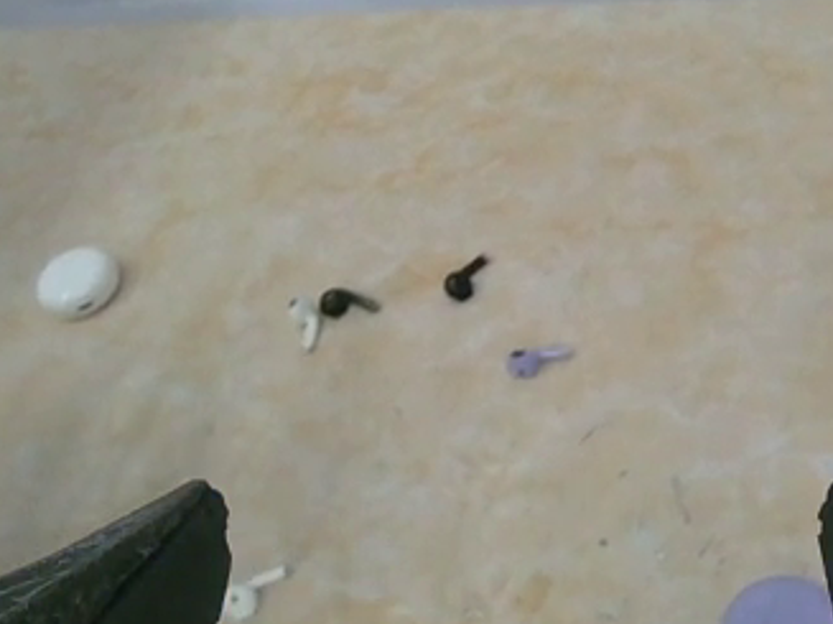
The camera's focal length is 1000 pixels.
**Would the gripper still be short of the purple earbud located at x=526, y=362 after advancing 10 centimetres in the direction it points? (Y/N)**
Y

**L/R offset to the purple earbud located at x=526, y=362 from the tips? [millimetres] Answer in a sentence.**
To be in line with the purple earbud located at x=526, y=362, the fingertips should slide 11 millimetres to the left.

